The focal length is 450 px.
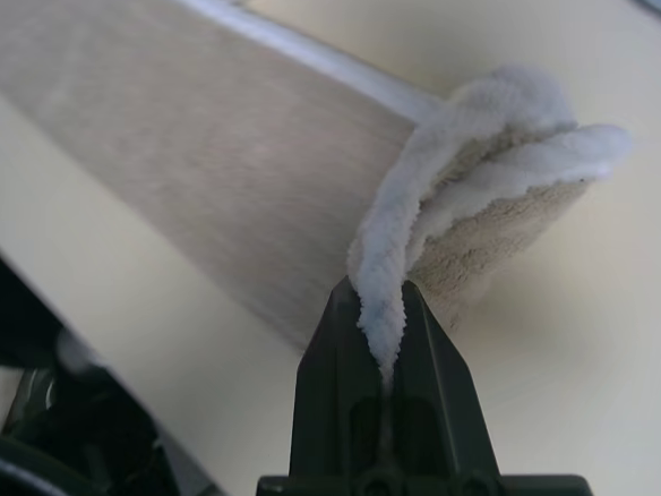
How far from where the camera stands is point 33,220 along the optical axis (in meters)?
0.305

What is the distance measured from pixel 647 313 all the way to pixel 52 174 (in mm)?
329

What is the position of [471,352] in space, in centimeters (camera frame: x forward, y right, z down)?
(16.9, 5.4, 4.0)

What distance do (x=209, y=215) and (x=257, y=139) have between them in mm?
46

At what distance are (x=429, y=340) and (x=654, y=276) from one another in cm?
9.9

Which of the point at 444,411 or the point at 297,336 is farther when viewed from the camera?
the point at 297,336

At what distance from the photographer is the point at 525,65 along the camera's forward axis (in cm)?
16.1

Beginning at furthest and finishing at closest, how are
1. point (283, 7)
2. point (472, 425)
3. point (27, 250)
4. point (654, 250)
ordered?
point (27, 250) → point (283, 7) → point (654, 250) → point (472, 425)

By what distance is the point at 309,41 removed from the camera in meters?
0.198

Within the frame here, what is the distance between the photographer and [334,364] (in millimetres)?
90

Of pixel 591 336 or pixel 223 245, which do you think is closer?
pixel 591 336

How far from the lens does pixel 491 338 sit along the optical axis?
0.546 feet

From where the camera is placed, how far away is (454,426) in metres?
0.075

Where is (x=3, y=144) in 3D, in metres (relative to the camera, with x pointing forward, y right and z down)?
(0.317, -0.232, -0.074)

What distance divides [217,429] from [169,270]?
89 mm

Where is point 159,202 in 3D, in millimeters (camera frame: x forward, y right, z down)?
(242, -93, -25)

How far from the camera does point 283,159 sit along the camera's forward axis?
7.93 inches

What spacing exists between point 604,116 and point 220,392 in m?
0.209

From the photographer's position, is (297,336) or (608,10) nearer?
(608,10)

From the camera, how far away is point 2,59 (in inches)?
12.14

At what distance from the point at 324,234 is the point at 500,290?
75 millimetres

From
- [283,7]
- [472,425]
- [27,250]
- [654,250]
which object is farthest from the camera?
[27,250]

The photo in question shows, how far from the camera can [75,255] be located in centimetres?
28.3
